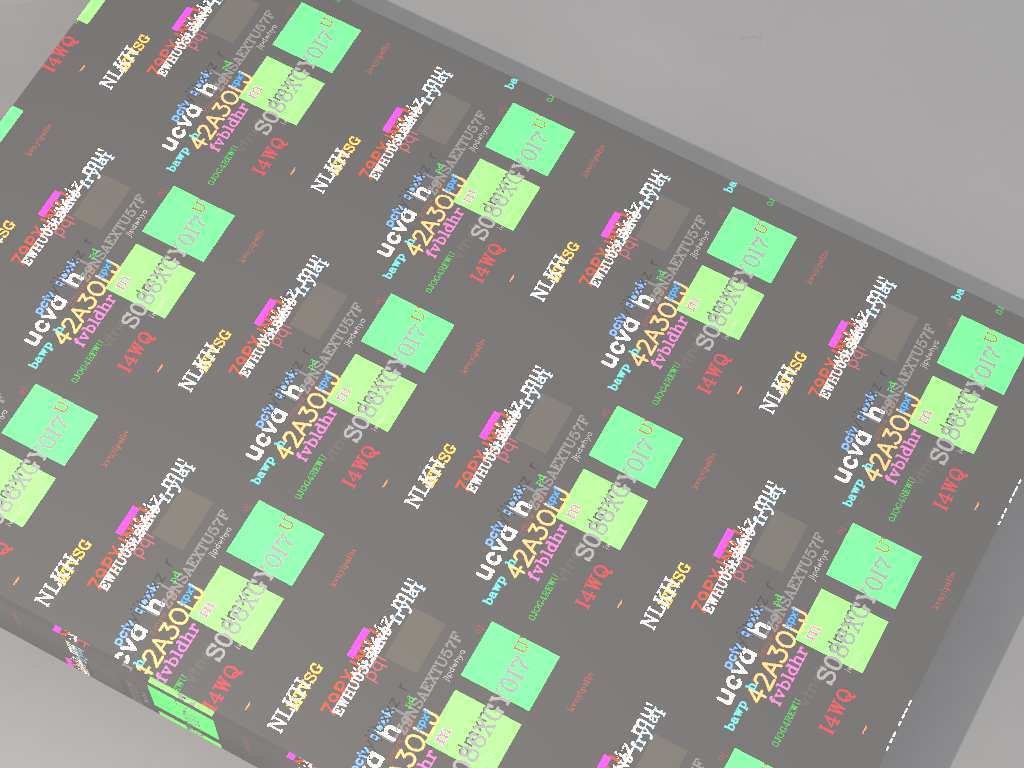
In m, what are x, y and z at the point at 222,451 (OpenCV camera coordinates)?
(-0.064, 0.015, 0.546)

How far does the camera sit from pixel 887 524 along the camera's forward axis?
541 millimetres

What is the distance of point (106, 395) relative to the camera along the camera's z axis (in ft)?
1.809

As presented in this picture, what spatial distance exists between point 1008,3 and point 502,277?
0.525ft

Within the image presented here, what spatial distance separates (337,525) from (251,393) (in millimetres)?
38

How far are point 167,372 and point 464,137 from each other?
0.090 meters

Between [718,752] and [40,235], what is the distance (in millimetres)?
195

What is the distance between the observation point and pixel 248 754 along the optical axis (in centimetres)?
53.4

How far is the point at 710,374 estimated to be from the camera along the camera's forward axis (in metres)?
0.556

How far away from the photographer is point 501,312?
0.562 meters

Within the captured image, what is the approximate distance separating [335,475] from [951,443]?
137 mm

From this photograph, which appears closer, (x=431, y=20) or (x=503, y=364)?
(x=503, y=364)

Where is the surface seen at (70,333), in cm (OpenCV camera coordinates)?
(-10.0, -1.1, 55.8)

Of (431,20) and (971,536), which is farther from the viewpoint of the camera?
(431,20)

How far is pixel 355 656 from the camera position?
52.6 cm

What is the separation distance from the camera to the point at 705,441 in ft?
1.800

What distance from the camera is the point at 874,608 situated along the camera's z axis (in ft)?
1.746

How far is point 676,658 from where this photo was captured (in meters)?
0.527

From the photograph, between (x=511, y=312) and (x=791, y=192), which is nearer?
(x=511, y=312)

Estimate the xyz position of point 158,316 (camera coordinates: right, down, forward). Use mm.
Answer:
(-80, -15, 560)

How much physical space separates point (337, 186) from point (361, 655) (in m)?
0.115
